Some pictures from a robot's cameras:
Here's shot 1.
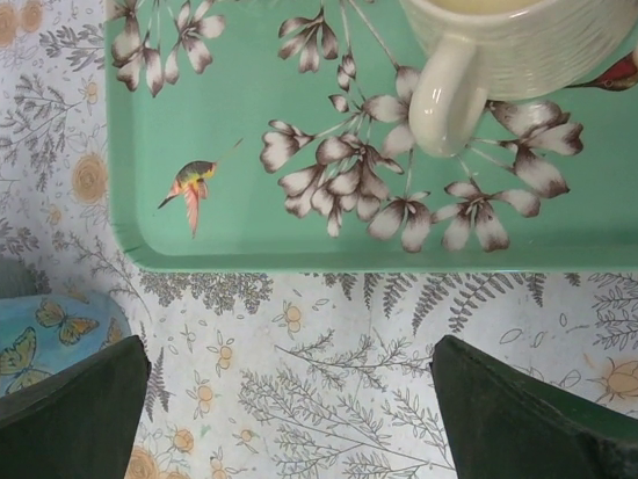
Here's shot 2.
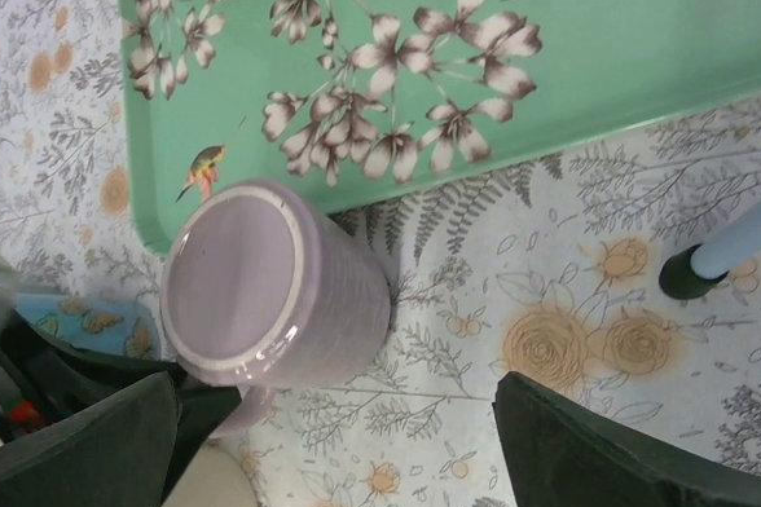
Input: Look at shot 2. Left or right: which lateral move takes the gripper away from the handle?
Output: Right
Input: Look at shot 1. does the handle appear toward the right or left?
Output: Right
